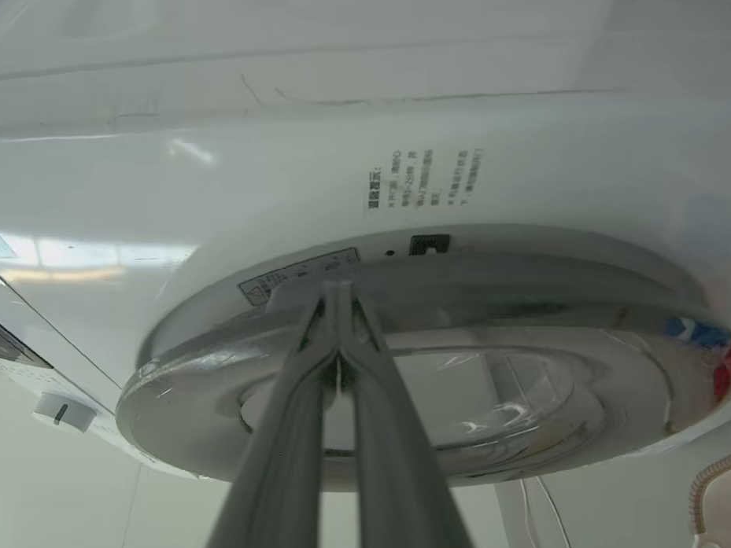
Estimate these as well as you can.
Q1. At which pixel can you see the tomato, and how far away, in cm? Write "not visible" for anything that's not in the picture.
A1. not visible

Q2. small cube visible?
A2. no

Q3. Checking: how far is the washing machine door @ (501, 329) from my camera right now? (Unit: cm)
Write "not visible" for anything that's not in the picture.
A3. ~16.8 cm

